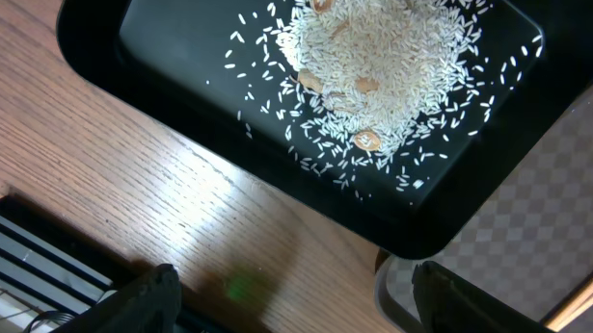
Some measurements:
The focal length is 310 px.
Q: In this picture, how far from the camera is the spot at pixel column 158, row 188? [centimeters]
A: 24.2 centimeters
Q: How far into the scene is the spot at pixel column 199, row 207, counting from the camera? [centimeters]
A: 24.8 centimeters
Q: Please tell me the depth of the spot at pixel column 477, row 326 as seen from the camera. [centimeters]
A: 6.5 centimeters
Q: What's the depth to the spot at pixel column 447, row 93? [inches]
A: 8.7 inches
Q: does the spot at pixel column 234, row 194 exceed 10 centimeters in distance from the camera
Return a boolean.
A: true
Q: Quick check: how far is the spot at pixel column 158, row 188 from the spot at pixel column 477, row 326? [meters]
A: 0.229 meters
